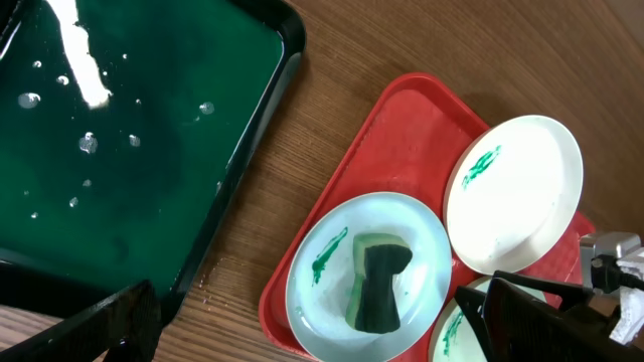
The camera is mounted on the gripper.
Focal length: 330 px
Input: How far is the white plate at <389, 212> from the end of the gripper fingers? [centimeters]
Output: Approximately 25.1 centimeters.
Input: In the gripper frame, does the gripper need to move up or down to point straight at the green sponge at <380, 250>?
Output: In the gripper's own frame, pointing straight at the green sponge at <380, 250> requires the gripper to move down.
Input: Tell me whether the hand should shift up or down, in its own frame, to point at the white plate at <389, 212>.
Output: In the end effector's frame, the vertical direction toward the white plate at <389, 212> is down.
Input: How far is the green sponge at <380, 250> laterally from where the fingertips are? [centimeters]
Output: It's 5.4 centimeters to the right.
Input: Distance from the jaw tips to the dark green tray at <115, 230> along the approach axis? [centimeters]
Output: The dark green tray at <115, 230> is 14.3 centimeters ahead.
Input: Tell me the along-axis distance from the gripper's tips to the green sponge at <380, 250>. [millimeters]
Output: 174 millimeters in the pointing direction.
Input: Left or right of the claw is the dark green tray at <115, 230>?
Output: It's left for the dark green tray at <115, 230>.
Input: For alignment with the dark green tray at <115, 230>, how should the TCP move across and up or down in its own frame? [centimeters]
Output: The alignment correction needed for the dark green tray at <115, 230> in gripper coordinates is 16.5 centimeters to the left and 7.6 centimeters down.
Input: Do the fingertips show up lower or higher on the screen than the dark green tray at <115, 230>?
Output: In the camera image, the fingertips appear lower than the dark green tray at <115, 230>.
